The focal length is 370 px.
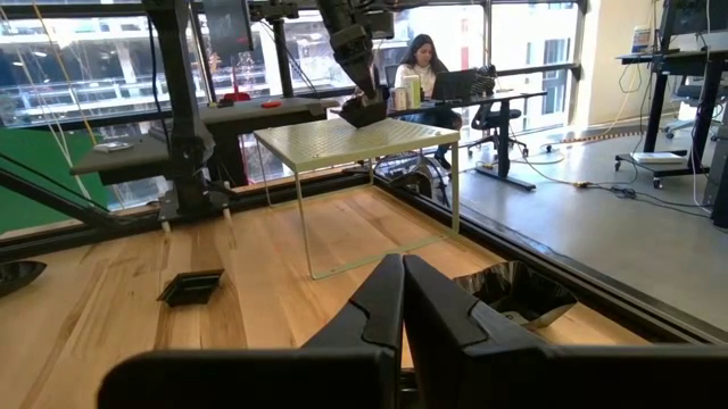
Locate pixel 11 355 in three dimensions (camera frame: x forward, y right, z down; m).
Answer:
(0.375, -0.367, 0.152)

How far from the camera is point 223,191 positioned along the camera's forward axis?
739 mm

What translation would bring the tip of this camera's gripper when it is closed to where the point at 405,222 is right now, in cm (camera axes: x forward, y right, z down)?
(49.7, 4.5, 0.7)

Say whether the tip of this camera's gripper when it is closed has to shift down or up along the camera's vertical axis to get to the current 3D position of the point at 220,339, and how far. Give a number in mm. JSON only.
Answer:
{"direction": "down", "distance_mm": 115}

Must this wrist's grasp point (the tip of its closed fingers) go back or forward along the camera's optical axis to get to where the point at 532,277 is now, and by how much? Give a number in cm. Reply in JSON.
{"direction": "forward", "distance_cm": 26.2}

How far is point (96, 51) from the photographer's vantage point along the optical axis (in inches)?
116.41

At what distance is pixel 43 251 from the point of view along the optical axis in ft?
1.987

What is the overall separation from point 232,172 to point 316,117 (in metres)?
0.315

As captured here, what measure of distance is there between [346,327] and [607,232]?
8.924ft

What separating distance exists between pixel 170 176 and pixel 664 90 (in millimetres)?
3821

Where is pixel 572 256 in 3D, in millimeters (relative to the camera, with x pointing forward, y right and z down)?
(2109, 1155, 284)

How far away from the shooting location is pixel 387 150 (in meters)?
0.456

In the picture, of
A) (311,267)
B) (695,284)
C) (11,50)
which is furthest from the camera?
(11,50)

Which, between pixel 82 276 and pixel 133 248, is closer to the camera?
pixel 82 276

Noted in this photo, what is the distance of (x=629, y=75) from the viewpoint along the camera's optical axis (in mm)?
4488

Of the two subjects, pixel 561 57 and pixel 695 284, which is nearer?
pixel 695 284

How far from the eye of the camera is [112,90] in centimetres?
306.7

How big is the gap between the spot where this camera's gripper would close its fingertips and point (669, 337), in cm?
32.3

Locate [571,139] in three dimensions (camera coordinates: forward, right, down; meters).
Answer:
(4.375, 2.384, -0.806)

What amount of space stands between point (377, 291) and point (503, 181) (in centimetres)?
353.9

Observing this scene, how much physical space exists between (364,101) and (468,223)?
26.1 centimetres

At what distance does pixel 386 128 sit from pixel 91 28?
349.4 centimetres

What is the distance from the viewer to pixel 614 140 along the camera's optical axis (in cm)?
420.7

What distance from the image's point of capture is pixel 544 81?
15.487 feet

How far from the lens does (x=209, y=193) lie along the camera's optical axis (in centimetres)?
71.3

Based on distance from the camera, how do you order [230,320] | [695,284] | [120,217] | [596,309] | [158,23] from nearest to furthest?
[596,309]
[230,320]
[158,23]
[120,217]
[695,284]

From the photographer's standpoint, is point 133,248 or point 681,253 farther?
point 681,253
